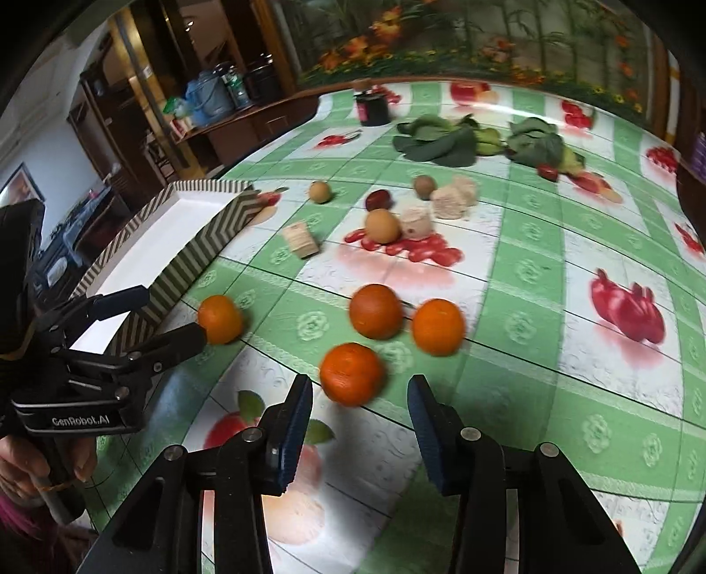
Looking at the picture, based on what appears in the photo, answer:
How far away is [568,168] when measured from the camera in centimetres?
21.5

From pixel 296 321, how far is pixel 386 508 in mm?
130

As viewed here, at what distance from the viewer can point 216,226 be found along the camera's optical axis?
0.238 meters

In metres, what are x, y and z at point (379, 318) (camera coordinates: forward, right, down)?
(0.144, 0.013, 0.002)

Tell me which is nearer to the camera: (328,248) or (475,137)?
(328,248)

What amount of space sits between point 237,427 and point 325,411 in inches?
2.27

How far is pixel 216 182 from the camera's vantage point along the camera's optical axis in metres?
0.288

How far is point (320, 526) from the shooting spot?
4.20 inches

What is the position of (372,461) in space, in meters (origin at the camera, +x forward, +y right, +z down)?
(0.124, 0.009, 0.074)

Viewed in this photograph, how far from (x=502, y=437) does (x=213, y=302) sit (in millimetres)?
196

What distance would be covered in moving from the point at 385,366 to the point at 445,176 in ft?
0.711

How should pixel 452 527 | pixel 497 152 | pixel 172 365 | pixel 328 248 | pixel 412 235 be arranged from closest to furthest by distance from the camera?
pixel 452 527
pixel 172 365
pixel 412 235
pixel 328 248
pixel 497 152

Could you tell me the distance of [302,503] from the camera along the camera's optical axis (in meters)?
0.116

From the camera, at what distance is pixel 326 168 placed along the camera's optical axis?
0.313 metres

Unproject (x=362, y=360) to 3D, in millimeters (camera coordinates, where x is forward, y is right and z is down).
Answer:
(130, 4, 22)

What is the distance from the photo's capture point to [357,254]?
8.19 inches

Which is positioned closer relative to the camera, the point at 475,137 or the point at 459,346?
the point at 459,346

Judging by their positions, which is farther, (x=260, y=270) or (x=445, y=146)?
(x=445, y=146)

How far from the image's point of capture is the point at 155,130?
4.532 ft

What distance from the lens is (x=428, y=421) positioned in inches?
3.33

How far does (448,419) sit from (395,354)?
0.073 metres

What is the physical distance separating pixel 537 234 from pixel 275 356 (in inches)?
8.88

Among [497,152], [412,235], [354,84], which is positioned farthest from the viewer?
[354,84]
